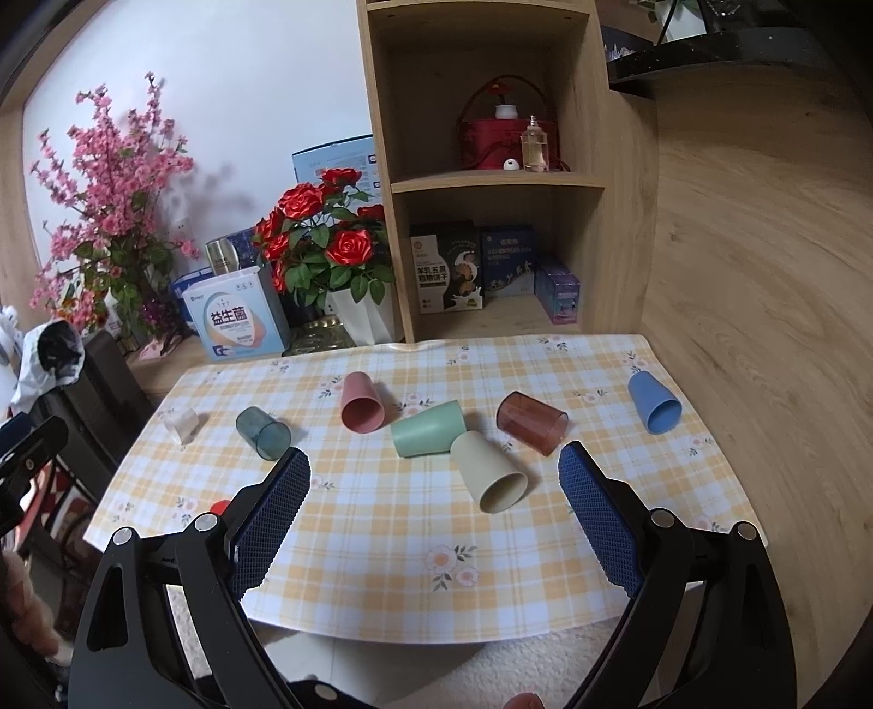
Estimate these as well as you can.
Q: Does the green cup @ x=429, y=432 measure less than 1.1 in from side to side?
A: no
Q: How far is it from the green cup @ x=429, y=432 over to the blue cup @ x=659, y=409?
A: 15.2 in
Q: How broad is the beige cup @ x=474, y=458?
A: 2.4 in
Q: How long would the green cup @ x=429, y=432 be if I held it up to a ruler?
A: 4.1 in
